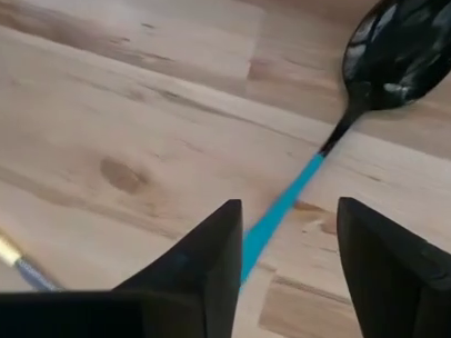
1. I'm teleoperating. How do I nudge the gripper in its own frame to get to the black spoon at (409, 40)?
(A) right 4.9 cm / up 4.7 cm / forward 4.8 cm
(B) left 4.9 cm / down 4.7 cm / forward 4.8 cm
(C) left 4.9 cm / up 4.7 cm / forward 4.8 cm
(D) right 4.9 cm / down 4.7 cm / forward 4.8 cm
(A)
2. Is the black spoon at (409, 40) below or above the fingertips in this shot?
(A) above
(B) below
(A)
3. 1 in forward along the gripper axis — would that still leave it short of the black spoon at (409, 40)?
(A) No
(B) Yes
(B)
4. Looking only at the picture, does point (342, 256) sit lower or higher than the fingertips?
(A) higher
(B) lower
(B)
